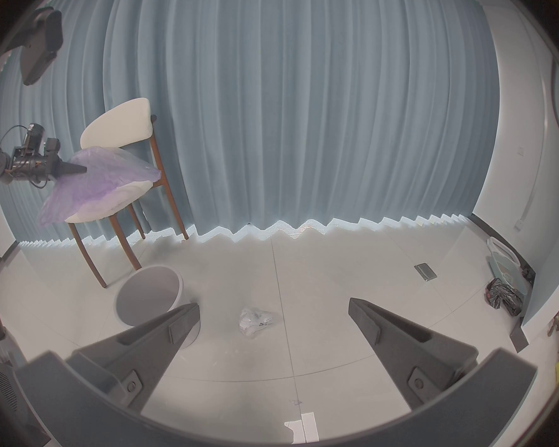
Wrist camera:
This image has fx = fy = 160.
Along the camera's viewing axis, the point at column 313, row 241 is 93.4 centimetres out.
Along the camera's viewing axis, the point at column 195, row 104 is 61.1 centimetres out.
Along the camera's viewing axis, the point at column 301, row 237 is 96.5 centimetres out.
